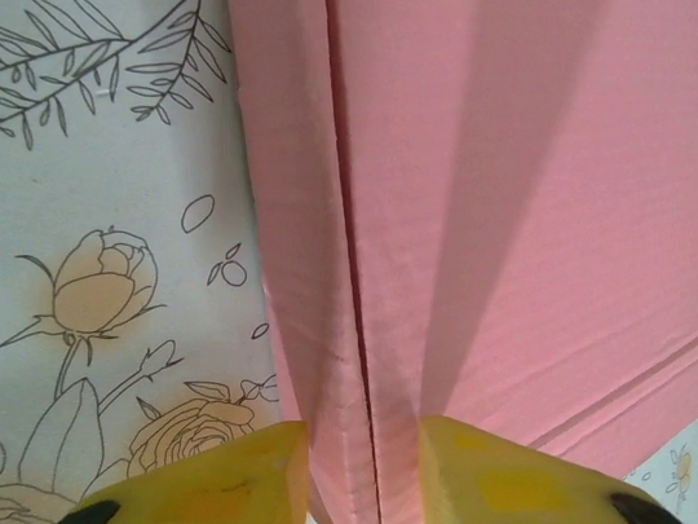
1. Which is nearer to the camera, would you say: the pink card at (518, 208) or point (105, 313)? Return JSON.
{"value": "point (105, 313)"}
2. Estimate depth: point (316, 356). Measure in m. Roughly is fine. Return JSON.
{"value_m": 0.10}
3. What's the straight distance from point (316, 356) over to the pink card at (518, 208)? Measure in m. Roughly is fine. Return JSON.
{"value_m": 0.06}
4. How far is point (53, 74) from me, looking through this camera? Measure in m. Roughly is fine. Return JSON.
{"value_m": 0.08}
